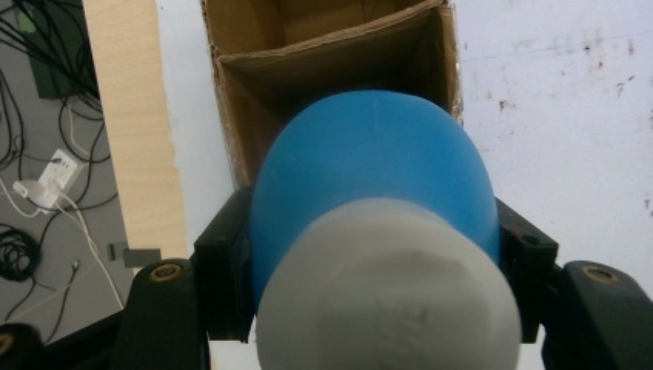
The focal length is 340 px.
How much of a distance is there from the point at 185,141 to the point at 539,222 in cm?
33.4

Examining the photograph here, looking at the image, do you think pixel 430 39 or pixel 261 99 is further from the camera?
pixel 261 99

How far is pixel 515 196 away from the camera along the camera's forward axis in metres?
0.288

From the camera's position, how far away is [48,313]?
122.4 cm

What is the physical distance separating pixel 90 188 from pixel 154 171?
3.266ft

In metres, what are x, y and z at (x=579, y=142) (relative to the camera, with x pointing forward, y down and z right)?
(0.276, -0.036, 0.211)

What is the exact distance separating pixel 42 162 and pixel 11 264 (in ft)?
1.338

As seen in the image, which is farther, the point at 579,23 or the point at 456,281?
the point at 579,23

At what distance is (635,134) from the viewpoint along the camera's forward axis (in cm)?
27.0

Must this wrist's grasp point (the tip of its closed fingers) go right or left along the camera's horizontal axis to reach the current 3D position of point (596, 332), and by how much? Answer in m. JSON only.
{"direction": "right", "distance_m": 0.034}

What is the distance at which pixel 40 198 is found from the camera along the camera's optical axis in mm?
1155

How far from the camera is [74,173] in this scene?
1.128 m

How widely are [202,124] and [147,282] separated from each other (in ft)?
0.920

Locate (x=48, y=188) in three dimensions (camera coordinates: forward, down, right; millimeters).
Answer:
(1146, 12, -962)

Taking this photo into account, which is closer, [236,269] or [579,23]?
[236,269]

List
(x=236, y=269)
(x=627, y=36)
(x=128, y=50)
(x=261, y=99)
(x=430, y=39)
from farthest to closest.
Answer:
(x=128, y=50) > (x=627, y=36) > (x=261, y=99) > (x=430, y=39) > (x=236, y=269)

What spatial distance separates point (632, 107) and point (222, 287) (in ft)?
1.128

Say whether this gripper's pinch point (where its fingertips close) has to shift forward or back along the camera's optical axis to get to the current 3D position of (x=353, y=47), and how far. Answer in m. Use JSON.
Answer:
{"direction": "forward", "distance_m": 0.034}

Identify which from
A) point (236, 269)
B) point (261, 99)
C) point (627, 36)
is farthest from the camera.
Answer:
point (627, 36)

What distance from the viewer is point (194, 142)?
325 millimetres

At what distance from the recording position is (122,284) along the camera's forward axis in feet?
3.818

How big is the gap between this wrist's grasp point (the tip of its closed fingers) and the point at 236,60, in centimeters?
8.2

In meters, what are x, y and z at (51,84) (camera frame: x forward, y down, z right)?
(1.075, -0.329, -0.892)

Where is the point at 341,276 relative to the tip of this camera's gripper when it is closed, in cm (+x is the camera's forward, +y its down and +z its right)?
(-6.1, 0.7, -0.7)

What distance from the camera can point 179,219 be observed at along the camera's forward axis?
1.179 ft

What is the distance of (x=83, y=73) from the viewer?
40.86 inches

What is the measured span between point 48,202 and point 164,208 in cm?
112.3
